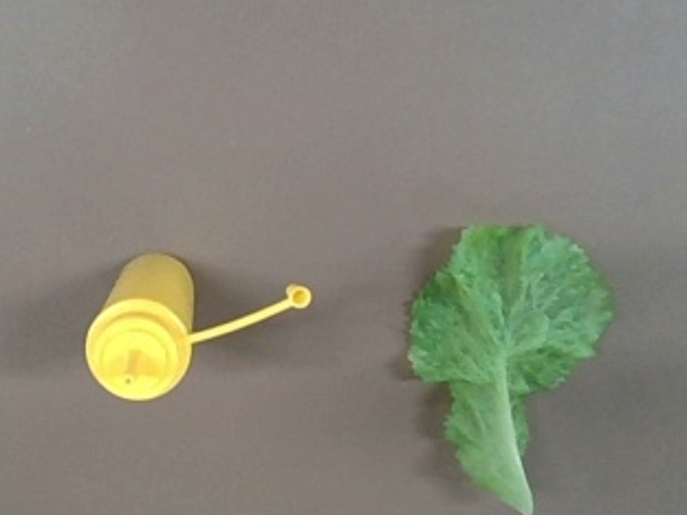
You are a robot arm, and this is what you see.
Operator: Less than 10 inches between the lens and the surface at (586, 225)?
Robot: No.
Operator: What's the depth to the surface at (373, 223)?
Robot: ~20.5 inches.
Operator: the depth at the surface at (291, 476)?
Robot: ~21.5 inches.
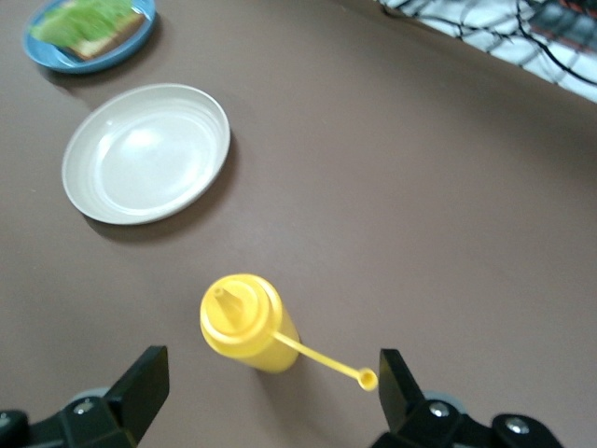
Operator: Less than 30 inches between the lens and the surface at (328, 115)?
Robot: Yes.
Operator: What's the depth to the surface at (275, 143)?
Robot: ~16.9 inches.
Operator: the depth at the surface at (110, 189)?
Robot: ~16.5 inches.
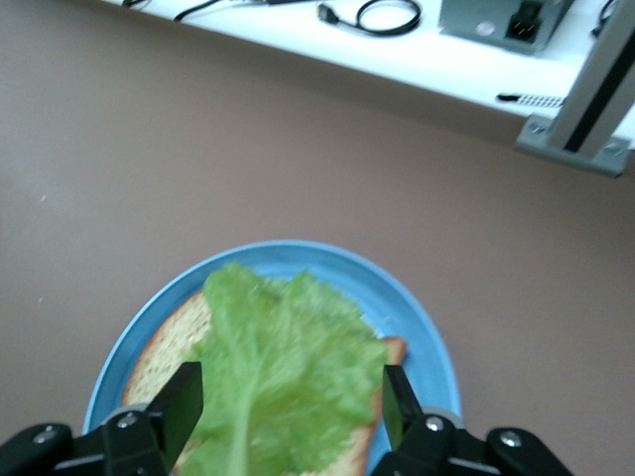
Operator: Less than 40 inches between the lens and the surface at (596, 24)?
Robot: Yes.
Operator: What's the depth to the surface at (240, 257)?
Robot: ~9.9 inches.
Operator: the depth at the surface at (90, 120)?
Robot: ~15.6 inches.
